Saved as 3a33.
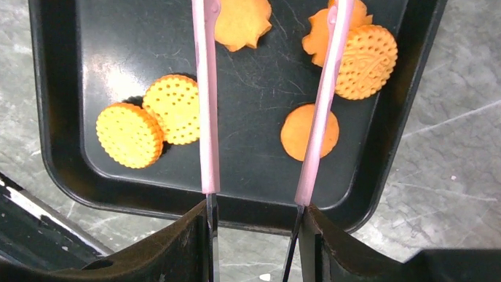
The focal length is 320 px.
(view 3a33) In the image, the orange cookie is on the right.
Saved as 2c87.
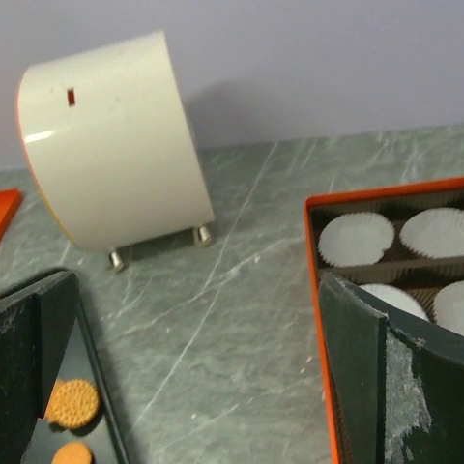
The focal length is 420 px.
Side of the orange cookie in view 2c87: left.
